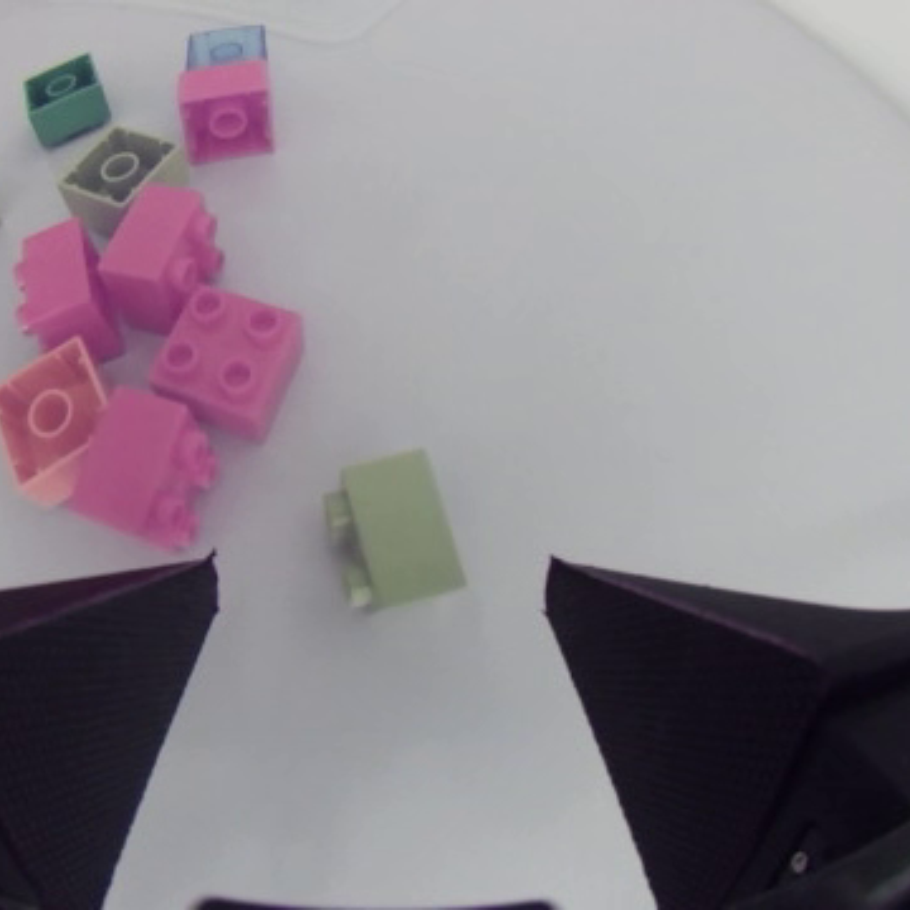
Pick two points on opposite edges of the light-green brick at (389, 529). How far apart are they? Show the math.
Physical size ~ 3.0 cm
Opposite edges: (370, 463), (410, 599)
Size in the image = sqrt((410 - 370)**2 + (599 - 463)**2) = 142 px
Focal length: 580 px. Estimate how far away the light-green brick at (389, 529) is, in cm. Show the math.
Distance = focal length * physical size / size in the image = 580 * 3.0 / 142 = 12.3 cm
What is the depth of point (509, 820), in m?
0.123
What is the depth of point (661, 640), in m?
0.066
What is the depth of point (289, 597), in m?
0.139
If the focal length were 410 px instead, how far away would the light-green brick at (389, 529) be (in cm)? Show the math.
Distance = focal length * physical size / size in the image = 410 * 3.0 / 142 = 8.7 cm
